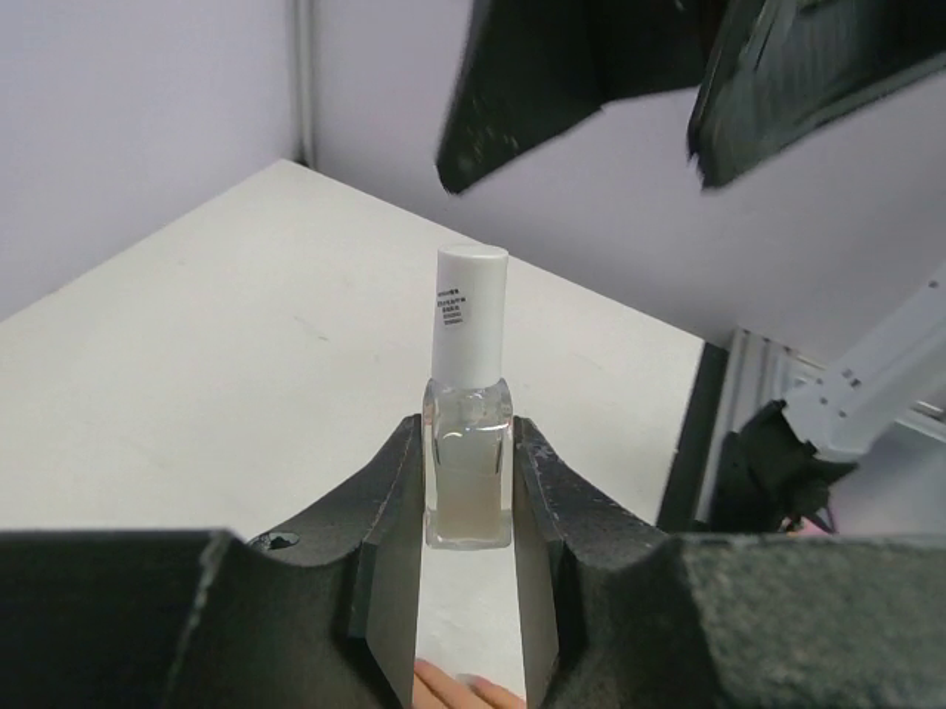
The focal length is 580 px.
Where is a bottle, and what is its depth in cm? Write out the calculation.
Pixel: (470, 411)
Edge pixels: (468, 245), (468, 550)
Apparent span = 550 - 245 = 305 px
Physical span ≈ 7.1 cm
Distance from the camera = focal length × physical span / apparent span = 580 × 7.1 / 305 = 13.5 cm
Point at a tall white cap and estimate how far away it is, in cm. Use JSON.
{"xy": [470, 313], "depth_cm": 12.7}
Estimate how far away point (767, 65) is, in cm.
10.3
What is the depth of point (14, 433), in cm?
52.3
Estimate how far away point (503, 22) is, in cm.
16.9
